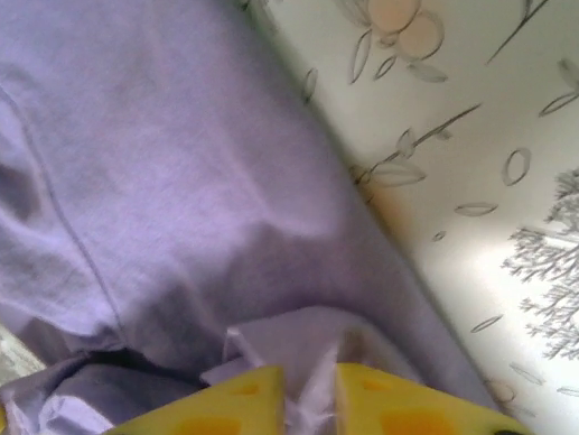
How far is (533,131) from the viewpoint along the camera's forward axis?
0.08 metres

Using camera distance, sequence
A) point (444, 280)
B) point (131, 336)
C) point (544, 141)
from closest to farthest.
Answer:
point (544, 141)
point (444, 280)
point (131, 336)

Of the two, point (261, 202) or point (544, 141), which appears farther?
point (261, 202)

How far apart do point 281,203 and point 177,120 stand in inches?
1.45

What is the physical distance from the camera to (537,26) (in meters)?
0.07

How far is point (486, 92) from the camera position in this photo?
0.08 m

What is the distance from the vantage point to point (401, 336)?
0.362 feet

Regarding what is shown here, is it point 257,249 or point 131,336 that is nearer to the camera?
point 257,249

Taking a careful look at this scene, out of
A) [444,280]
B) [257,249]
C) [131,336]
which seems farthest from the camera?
[131,336]

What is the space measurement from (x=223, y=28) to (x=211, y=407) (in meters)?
0.08

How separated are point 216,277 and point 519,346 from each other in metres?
0.09

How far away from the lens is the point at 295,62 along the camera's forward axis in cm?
9.4

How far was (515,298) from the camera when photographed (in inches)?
3.76

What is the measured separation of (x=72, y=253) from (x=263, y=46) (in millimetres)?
135

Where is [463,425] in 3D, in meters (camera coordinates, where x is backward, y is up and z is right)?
(-0.064, -0.031, 0.026)

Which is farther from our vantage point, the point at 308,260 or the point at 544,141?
the point at 308,260

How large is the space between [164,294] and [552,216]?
0.435ft

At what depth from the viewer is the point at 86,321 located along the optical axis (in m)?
0.20

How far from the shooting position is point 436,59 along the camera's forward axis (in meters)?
0.08

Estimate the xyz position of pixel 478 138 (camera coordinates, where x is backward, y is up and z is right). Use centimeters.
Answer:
(-8.2, 1.5, 3.6)

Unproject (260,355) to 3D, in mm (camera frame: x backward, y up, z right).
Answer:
(-116, -37, -8)

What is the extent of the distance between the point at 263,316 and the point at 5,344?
0.36 meters

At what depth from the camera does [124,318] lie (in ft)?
0.61
